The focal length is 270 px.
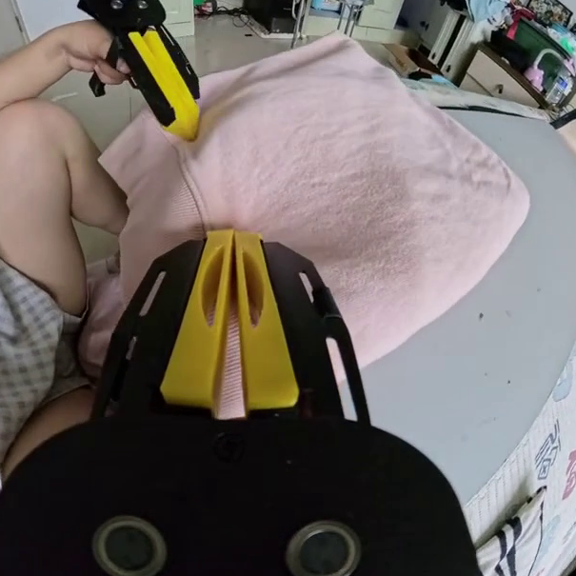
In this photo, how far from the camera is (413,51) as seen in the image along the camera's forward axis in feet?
4.53

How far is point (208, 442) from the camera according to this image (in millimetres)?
49

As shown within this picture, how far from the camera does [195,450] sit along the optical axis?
4.8 centimetres

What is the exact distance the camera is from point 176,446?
47 millimetres

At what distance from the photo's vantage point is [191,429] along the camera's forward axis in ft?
0.17

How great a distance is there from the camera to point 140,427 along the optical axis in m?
0.05

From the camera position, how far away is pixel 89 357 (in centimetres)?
35.5

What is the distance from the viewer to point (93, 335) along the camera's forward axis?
0.38 metres

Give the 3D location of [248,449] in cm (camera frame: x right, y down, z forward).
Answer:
(-0.7, 3.3, 5.0)

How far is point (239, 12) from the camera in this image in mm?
1328
